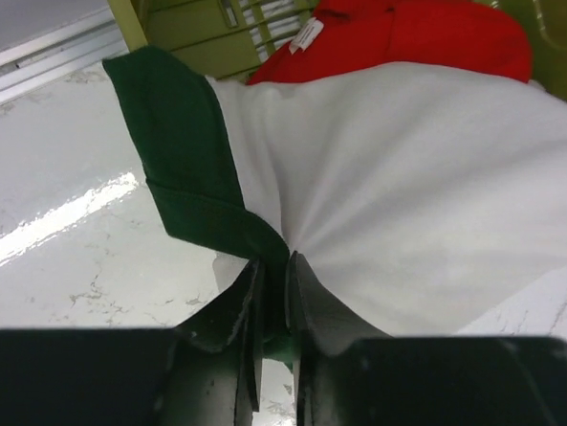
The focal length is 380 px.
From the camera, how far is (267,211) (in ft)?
0.54

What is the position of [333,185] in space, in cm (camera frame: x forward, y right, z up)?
(18.9, 2.5, 1.4)

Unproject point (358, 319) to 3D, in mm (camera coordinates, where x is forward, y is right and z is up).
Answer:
(86, 17, -25)

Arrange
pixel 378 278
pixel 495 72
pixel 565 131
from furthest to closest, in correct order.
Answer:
1. pixel 495 72
2. pixel 565 131
3. pixel 378 278

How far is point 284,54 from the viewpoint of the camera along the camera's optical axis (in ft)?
0.98

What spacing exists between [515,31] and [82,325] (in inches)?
18.35

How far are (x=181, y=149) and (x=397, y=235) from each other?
4.49 inches

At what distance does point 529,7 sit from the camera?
0.36m

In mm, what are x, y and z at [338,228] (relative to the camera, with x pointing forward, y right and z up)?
(184, 27, -7)

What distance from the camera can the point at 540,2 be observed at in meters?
0.35

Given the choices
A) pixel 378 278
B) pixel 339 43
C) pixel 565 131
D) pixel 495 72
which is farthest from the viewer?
pixel 495 72

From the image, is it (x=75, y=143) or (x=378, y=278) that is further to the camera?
(x=75, y=143)

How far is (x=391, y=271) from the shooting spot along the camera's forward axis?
19.4 centimetres

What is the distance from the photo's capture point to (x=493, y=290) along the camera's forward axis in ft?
0.71

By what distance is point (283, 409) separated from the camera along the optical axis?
37.1cm

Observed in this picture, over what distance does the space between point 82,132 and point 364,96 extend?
0.757ft

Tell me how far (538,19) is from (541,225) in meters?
0.26

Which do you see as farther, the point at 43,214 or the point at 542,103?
the point at 43,214

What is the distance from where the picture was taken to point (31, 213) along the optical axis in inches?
11.72

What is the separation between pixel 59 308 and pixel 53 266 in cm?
3.6

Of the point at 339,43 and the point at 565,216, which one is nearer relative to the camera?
the point at 565,216

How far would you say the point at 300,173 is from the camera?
0.617 feet

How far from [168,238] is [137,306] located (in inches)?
2.57
